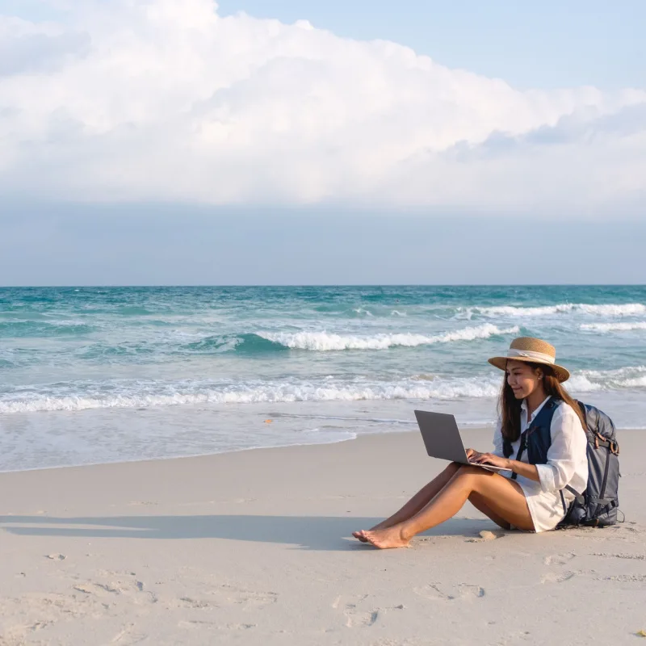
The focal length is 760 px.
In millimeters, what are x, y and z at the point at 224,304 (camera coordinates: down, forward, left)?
(-881, 35219, 4592)

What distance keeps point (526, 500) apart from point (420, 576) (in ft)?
2.95

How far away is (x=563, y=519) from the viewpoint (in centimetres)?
434

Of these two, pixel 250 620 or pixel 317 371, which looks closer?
pixel 250 620

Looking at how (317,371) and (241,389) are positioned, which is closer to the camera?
(241,389)

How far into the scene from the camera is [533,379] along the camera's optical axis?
13.6 ft

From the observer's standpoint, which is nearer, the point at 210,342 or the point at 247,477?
the point at 247,477

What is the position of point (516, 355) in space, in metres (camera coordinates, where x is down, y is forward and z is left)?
(0.18, 4.12, -1.05)

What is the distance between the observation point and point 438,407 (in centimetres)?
1013

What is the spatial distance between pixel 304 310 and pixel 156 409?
70.8 ft

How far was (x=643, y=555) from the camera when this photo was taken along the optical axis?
3.93 meters

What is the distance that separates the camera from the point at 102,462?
22.3ft

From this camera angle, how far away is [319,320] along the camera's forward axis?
2661 cm

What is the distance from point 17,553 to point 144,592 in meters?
1.03

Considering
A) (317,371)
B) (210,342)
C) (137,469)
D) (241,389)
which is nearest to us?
(137,469)

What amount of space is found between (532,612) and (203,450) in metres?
4.63

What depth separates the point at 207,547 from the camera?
164 inches

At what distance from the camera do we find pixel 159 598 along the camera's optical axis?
3.35 metres

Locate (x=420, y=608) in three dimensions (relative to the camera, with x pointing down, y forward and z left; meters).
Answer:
(1.22, 3.23, -0.41)

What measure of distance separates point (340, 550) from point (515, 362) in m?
1.40

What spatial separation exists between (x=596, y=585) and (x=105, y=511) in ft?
10.3

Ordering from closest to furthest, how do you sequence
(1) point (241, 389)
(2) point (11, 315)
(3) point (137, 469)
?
(3) point (137, 469) → (1) point (241, 389) → (2) point (11, 315)

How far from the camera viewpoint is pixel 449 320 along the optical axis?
2823 centimetres
